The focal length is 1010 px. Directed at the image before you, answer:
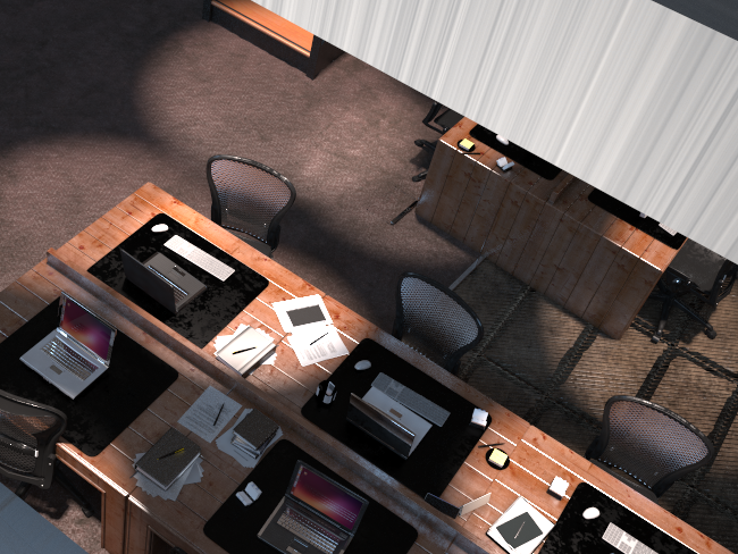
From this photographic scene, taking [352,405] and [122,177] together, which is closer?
[352,405]

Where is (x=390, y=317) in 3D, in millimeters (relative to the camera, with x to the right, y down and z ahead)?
(140, 274, 6888)

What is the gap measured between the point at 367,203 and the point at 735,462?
3.07 metres

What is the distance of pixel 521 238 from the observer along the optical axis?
7.17 meters

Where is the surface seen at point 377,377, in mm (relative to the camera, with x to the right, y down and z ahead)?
(44, 552, 5571)

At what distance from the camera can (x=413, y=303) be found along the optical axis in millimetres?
5867

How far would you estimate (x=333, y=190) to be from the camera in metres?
7.61

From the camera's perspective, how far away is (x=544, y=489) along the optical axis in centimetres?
534

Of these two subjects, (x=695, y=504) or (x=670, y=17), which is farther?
(x=695, y=504)

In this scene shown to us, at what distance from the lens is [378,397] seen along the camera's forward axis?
5.45m

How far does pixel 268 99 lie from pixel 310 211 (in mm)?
1303

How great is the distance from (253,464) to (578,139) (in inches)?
194

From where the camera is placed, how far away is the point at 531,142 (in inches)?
12.0

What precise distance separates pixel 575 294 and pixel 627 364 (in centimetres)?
59

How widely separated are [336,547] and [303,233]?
2.92 meters

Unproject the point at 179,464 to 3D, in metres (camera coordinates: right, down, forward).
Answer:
(-0.93, 0.92, 4.92)

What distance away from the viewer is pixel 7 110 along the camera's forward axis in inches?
294

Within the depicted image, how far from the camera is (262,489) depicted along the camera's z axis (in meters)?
4.98

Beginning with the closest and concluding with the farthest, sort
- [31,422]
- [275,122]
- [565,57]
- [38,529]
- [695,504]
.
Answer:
[565,57] < [38,529] < [31,422] < [695,504] < [275,122]

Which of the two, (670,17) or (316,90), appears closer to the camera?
(670,17)

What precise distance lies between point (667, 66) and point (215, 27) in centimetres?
882

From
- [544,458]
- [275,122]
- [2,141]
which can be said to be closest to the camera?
[544,458]

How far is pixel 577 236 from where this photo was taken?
22.6 ft
